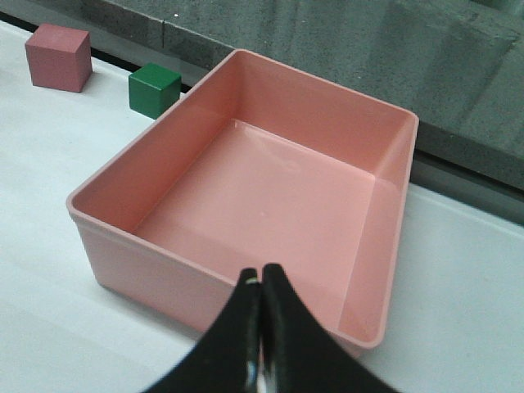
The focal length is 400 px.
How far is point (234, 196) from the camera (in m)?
0.47
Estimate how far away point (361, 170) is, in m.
0.55
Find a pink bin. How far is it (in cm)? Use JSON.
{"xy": [279, 165], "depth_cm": 52.0}
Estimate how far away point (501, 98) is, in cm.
59.6
